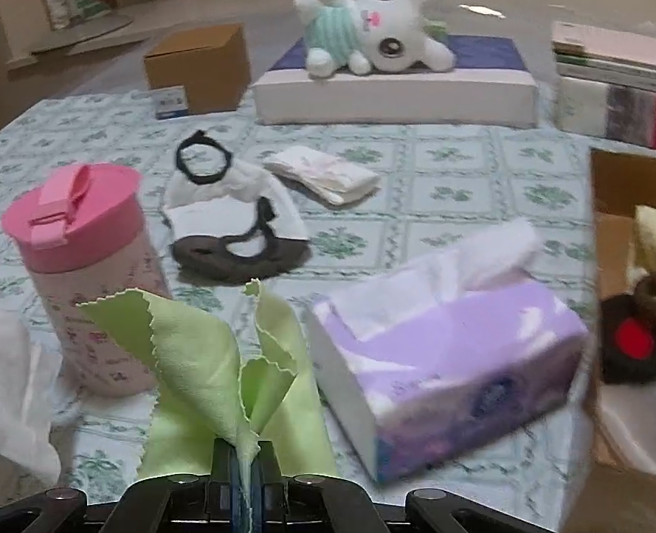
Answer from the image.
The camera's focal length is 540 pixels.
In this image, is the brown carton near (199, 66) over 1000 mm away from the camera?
no
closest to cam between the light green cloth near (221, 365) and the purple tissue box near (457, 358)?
the light green cloth
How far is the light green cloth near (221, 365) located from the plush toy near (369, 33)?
about 594 mm
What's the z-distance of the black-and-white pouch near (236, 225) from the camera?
about 506 mm
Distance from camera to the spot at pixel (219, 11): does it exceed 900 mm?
yes
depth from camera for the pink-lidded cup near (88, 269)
about 296 mm
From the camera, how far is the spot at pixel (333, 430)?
about 311 mm
